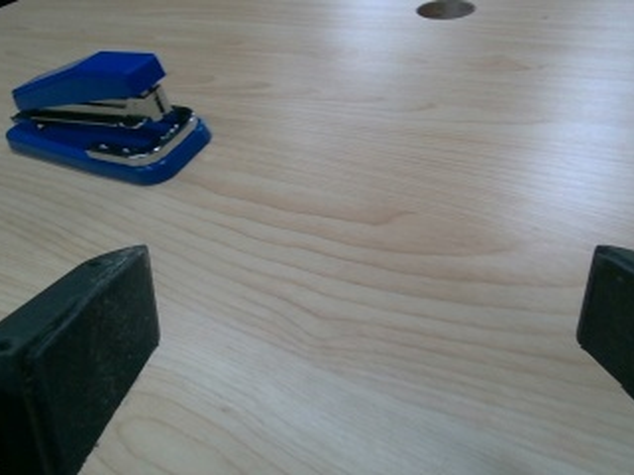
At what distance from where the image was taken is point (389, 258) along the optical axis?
0.588ft

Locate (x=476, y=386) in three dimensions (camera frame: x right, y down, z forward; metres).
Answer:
(0.051, 0.048, 0.137)

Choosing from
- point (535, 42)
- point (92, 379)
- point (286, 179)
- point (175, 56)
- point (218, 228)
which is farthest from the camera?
point (175, 56)

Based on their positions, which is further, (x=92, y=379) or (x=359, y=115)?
(x=359, y=115)

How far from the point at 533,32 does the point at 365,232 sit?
23.6 centimetres

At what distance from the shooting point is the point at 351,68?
0.310 m

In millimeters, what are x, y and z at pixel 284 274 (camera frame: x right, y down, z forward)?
(-14, 15, 182)

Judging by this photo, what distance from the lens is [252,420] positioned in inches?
5.48

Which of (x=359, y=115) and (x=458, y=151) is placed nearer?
(x=458, y=151)

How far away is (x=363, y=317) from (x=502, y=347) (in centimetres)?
4.9

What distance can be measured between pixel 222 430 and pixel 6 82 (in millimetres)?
387

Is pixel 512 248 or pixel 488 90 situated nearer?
pixel 512 248

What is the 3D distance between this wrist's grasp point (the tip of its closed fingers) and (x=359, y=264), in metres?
0.068

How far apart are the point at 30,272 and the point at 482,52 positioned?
30.7 cm

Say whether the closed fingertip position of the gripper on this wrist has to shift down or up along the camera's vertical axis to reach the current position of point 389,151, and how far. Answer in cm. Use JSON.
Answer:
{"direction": "up", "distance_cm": 5.3}

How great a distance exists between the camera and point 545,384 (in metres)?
0.134

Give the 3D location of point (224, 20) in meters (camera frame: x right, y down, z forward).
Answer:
(-0.089, -0.210, 0.419)

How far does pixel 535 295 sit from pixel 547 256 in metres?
0.022

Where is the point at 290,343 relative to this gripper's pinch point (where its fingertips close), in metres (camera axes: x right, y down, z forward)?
(-0.022, 0.032, 0.046)

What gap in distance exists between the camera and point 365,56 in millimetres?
321

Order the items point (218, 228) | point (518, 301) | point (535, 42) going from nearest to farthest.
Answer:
1. point (518, 301)
2. point (218, 228)
3. point (535, 42)

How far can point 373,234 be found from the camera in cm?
19.0

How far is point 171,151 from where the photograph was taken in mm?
242

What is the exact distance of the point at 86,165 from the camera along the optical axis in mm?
252

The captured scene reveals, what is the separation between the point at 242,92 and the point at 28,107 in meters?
0.131

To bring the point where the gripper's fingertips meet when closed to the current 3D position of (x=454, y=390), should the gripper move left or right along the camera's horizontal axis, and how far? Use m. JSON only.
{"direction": "right", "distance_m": 0.032}

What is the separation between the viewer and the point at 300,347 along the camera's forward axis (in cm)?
15.6
